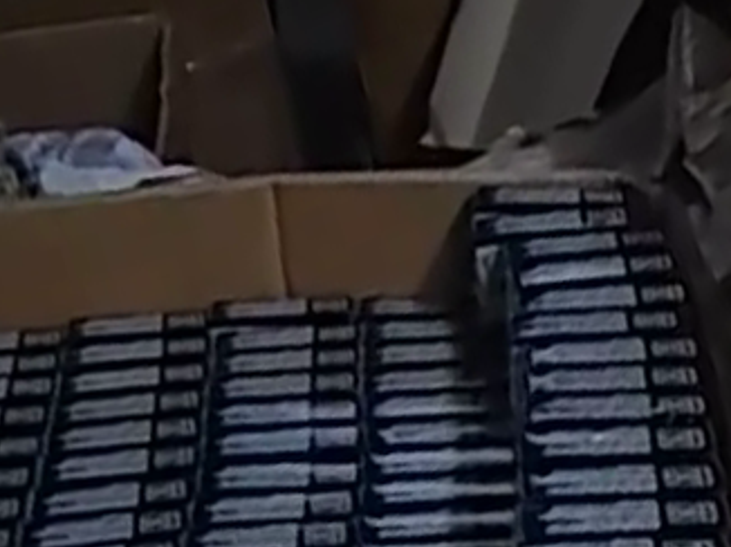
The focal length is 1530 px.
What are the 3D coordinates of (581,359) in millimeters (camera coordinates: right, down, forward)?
(89, 35, 626)

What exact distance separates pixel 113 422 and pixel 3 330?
0.094 m

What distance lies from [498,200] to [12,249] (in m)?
0.233

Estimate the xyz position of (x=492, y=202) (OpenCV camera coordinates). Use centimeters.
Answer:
(6.0, -3.3, 72.4)

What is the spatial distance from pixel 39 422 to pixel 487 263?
0.221 m

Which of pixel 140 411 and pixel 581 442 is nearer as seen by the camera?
pixel 581 442

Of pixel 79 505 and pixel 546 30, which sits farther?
pixel 546 30

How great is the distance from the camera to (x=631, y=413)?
0.583 meters

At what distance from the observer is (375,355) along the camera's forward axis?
73.9cm

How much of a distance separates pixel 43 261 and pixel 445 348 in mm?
199

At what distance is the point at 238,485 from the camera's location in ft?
2.219

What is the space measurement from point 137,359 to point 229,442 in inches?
3.18

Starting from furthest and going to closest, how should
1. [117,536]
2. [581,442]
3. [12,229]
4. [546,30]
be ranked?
[546,30]
[12,229]
[117,536]
[581,442]

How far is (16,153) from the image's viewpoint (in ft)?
3.183

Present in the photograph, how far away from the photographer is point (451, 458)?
2.204 feet

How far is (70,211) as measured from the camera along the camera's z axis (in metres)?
0.745

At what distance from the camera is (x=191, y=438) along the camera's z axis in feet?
2.296

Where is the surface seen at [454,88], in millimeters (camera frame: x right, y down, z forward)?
(82, -170, 1419)

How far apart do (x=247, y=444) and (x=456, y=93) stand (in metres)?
0.775

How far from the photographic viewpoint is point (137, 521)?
25.95 inches

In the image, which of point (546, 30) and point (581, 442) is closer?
point (581, 442)

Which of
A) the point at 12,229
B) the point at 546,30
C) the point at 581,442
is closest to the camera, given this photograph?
the point at 581,442

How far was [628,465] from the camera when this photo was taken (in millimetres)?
558
